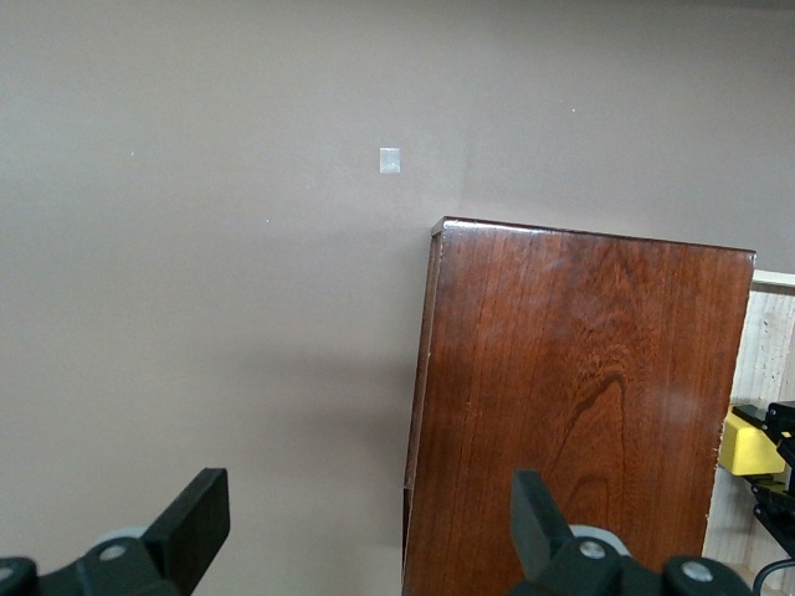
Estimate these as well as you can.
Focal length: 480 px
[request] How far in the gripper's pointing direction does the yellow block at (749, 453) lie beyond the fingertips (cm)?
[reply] Around 26.8cm forward.
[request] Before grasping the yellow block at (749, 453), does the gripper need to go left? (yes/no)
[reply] no
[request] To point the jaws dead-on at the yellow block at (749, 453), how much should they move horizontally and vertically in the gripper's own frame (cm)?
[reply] Move the gripper 33.1cm right and 10.0cm down.
